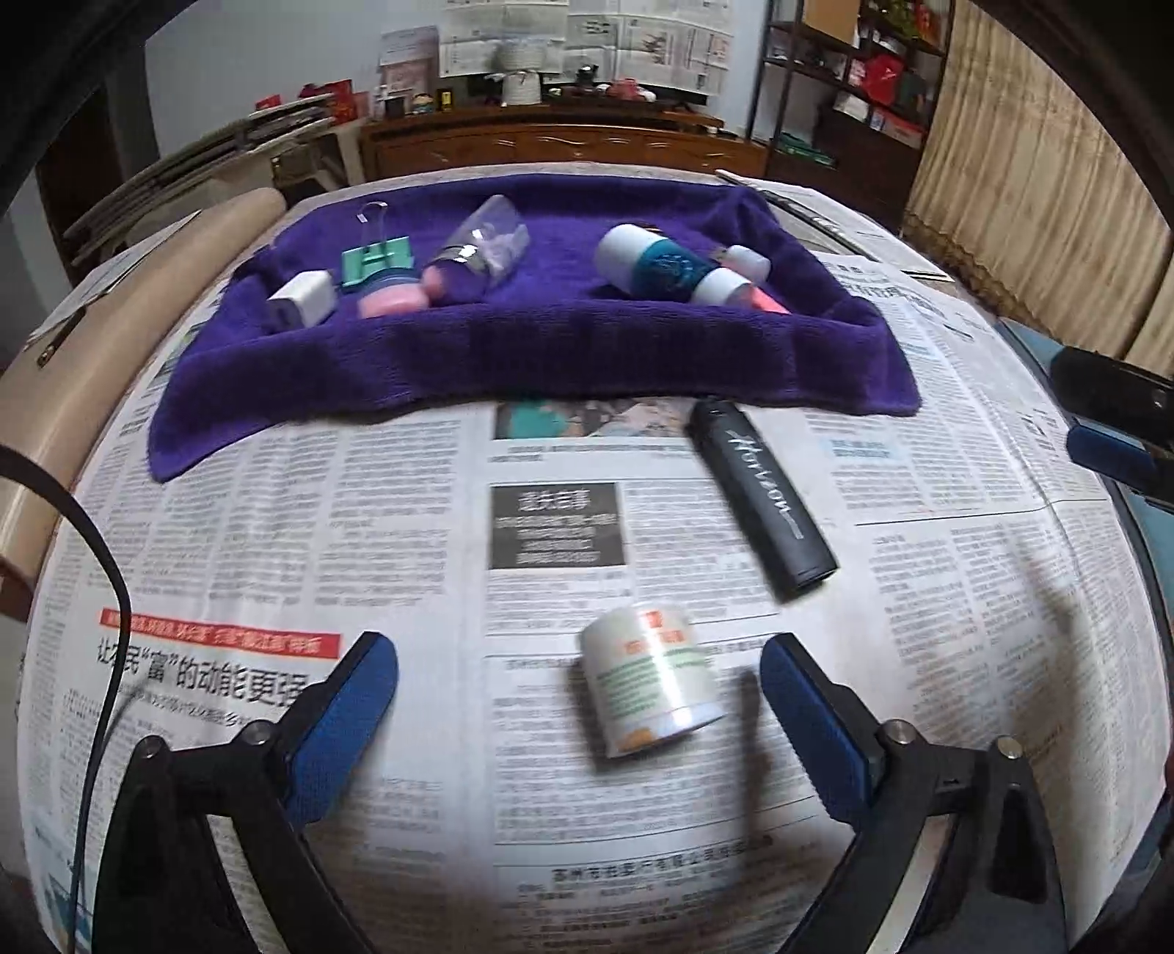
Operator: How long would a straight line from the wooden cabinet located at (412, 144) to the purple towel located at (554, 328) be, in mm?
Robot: approx. 2052mm
